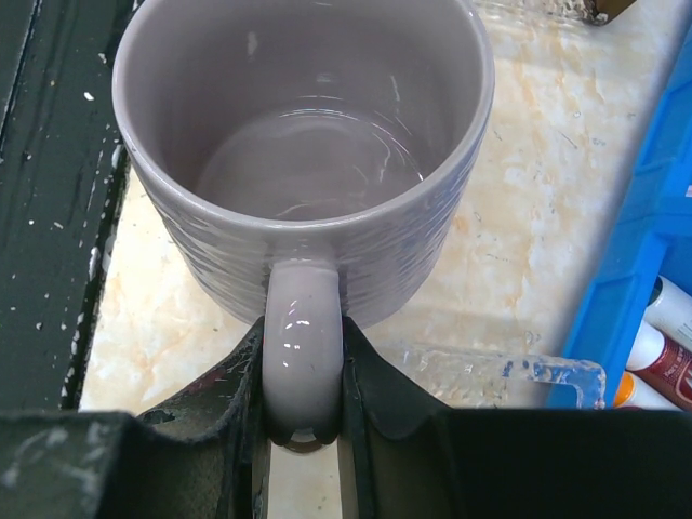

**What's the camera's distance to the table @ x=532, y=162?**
Looks like 33.2 cm.

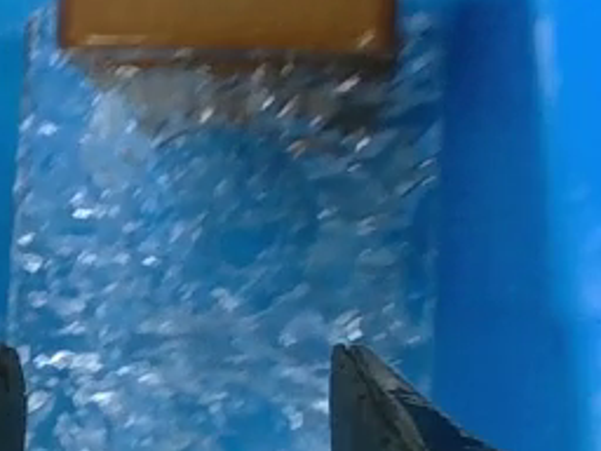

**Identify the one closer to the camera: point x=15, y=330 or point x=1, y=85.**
Point x=15, y=330 is in front.

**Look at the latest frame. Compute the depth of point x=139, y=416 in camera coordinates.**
The depth is 18.5 cm.

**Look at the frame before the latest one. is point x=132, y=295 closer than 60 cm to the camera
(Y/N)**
Y

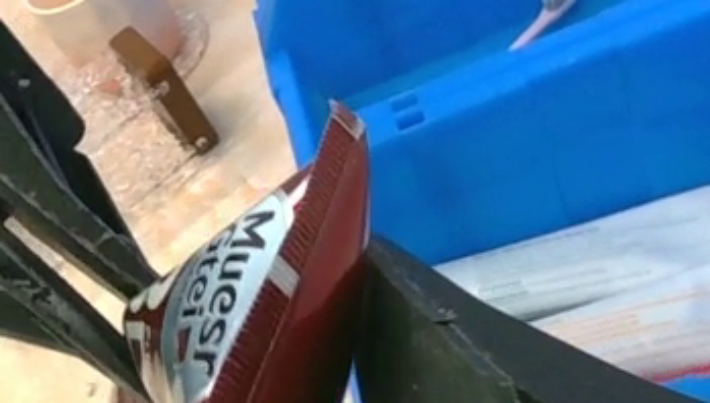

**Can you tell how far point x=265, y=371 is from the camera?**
Depth: 11.5 cm.

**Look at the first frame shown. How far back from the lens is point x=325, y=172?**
The depth is 17.1 cm.

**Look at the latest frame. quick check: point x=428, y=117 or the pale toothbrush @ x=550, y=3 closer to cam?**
Point x=428, y=117 is the nearer one.

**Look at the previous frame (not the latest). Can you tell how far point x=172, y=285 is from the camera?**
It's roughly 18.6 cm from the lens.

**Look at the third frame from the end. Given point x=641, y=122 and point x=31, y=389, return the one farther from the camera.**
Looks like point x=641, y=122.

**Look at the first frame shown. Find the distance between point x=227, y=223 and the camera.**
Maybe 9.7 cm.

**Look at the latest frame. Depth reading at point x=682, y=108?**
It's roughly 38.6 cm from the lens.

